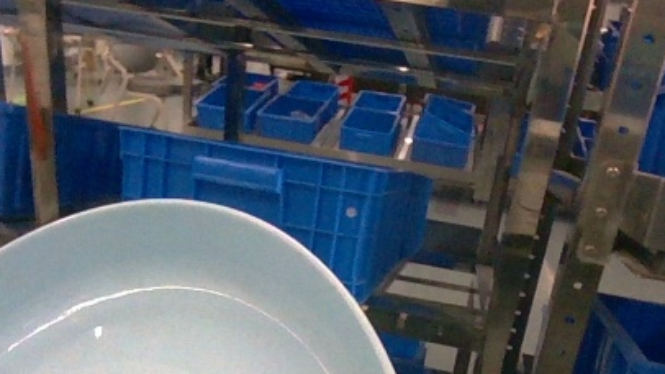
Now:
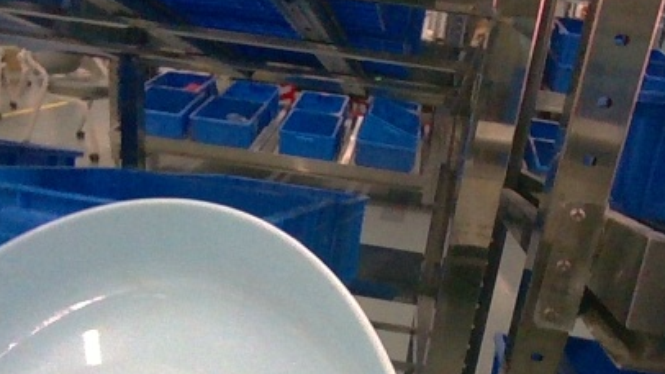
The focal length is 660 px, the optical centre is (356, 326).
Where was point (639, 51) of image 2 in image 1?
[662, 47]
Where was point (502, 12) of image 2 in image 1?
[559, 18]
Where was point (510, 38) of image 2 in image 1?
[564, 40]
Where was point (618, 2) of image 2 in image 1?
[647, 10]
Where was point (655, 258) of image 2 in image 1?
out of view
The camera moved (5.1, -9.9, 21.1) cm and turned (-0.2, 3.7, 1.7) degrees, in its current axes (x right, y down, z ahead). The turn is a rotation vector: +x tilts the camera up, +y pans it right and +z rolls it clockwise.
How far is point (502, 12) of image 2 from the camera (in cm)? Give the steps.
Match in image 1: (559, 18)
Lens distortion: small
Without the rotation = (559, 18) rotated by (0.2, -3.7, -1.7) degrees = (504, 15)
Disparity in y = 15 − 12 = 3 px, too small to triangulate
Depth ≈ 53.6 cm
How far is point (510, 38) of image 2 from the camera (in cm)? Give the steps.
Match in image 1: (564, 40)
Lens distortion: small
Without the rotation = (564, 40) rotated by (0.2, -3.7, -1.7) degrees = (510, 37)
Disparity in y = 37 − 38 = -1 px, too small to triangulate
Depth ≈ 54.4 cm
